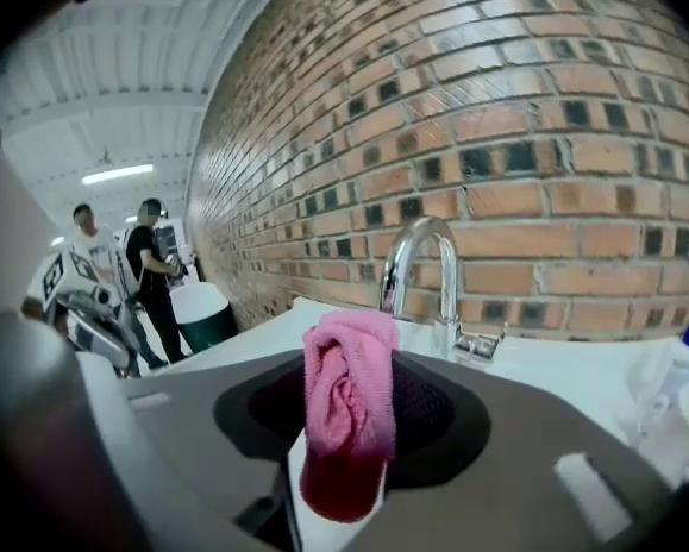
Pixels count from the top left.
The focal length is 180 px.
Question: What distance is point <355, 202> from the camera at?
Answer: Roughly 37.2 centimeters

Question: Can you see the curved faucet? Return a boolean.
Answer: True

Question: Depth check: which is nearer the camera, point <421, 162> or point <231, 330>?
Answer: Point <421, 162>

